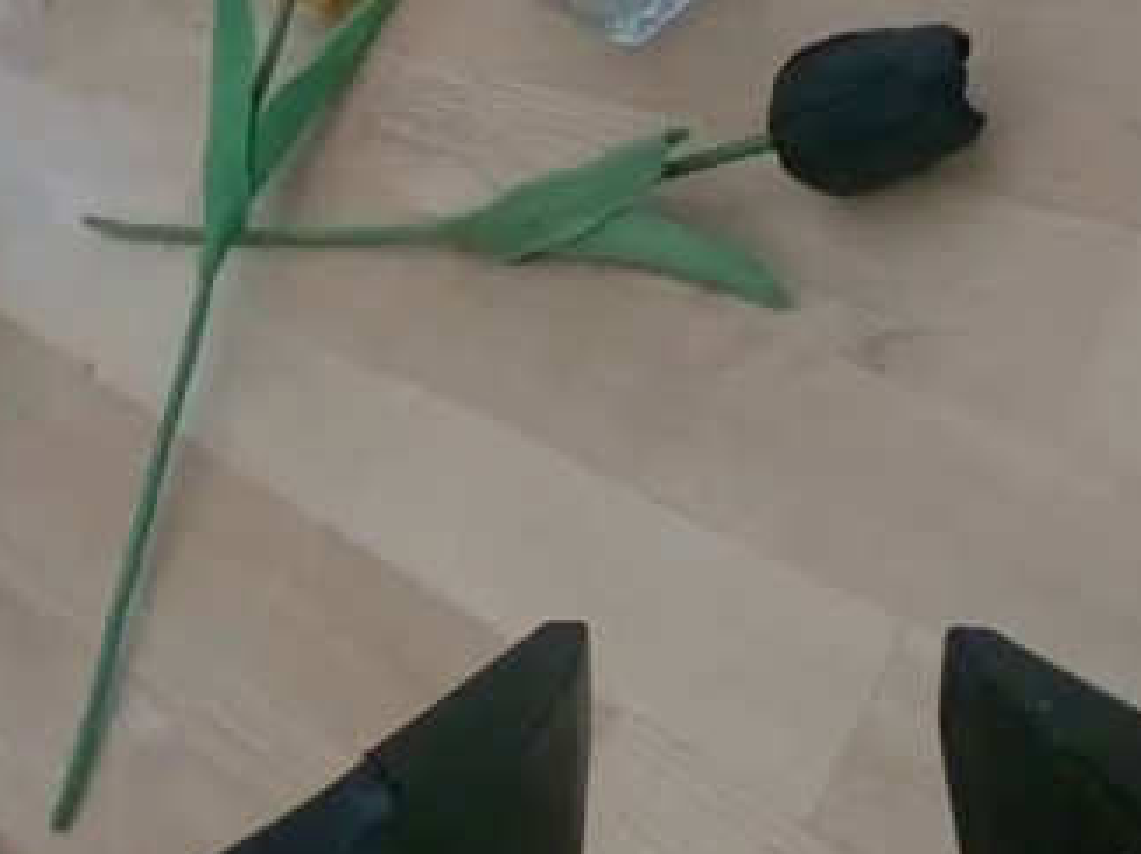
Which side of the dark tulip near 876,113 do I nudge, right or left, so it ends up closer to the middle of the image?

right

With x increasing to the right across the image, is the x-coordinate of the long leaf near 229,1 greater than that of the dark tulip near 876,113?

no

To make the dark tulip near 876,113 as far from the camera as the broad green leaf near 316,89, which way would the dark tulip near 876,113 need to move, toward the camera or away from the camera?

away from the camera

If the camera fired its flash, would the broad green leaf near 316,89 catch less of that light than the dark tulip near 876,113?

yes

